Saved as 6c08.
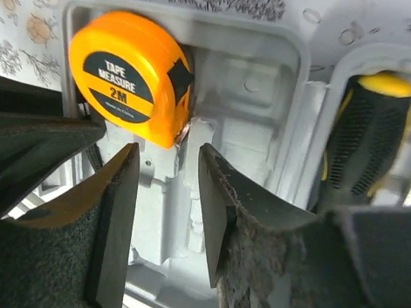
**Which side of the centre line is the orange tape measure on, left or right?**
left

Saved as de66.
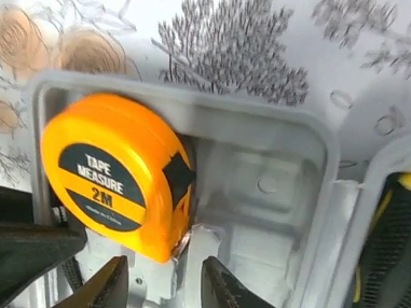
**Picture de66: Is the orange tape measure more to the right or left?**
left

